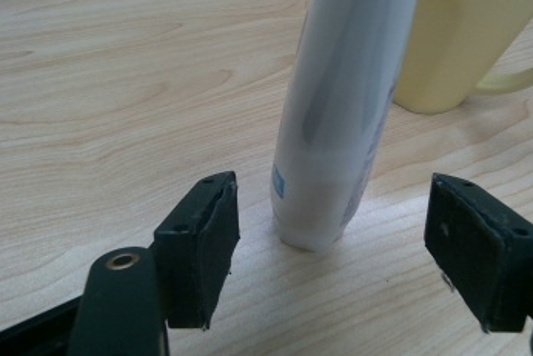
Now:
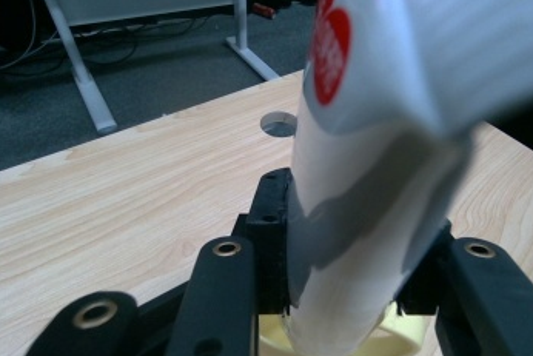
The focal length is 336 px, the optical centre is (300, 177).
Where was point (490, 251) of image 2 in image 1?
on the gripper
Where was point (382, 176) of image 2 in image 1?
moved
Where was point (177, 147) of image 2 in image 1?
out of view
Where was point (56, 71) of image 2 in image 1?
out of view
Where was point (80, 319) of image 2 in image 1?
on the gripper
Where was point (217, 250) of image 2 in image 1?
on the gripper
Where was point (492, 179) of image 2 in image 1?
out of view
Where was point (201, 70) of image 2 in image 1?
out of view
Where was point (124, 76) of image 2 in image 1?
out of view
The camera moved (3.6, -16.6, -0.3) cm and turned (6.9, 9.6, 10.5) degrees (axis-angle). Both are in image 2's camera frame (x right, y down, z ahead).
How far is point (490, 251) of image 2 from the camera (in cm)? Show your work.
Same point in image 1: it moves with the camera, so can't triangulate
Depth by eye ≈ 7.2 cm
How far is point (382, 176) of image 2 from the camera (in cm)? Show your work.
Same point in image 1: it moved, so can't triangulate
Depth by eye ≈ 5.6 cm
